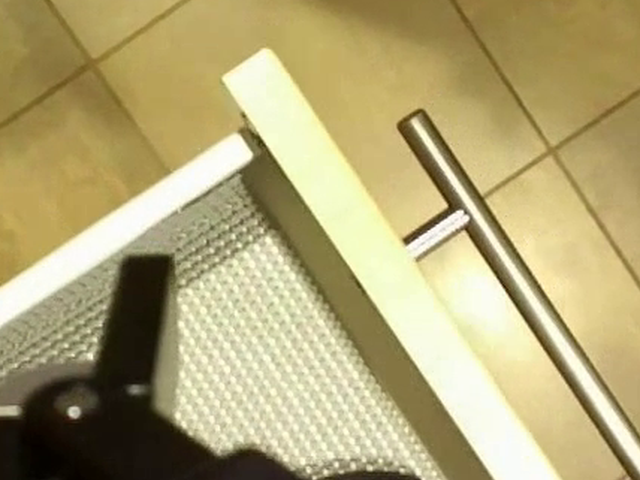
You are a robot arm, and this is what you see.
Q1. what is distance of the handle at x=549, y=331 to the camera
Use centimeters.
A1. 39.3 cm

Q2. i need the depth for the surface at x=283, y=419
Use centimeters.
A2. 45.3 cm

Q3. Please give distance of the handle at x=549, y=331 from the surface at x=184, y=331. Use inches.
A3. 5.7 in

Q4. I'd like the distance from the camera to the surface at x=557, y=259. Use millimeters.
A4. 1189 mm

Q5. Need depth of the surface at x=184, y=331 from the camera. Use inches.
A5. 17.5 in

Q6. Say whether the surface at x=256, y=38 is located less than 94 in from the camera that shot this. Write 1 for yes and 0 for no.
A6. 1

